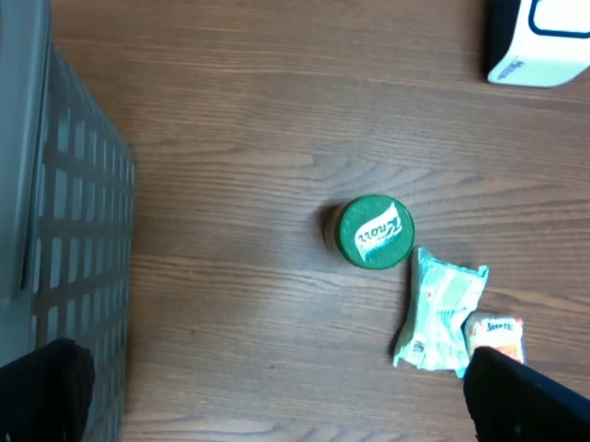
Your fingertips get to the grey basket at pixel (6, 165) if you move the hand 10.0 cm left, 2.6 cm up and 7.2 cm forward.
The distance from the fingertips to the green-lidded jar is 25.5 cm.
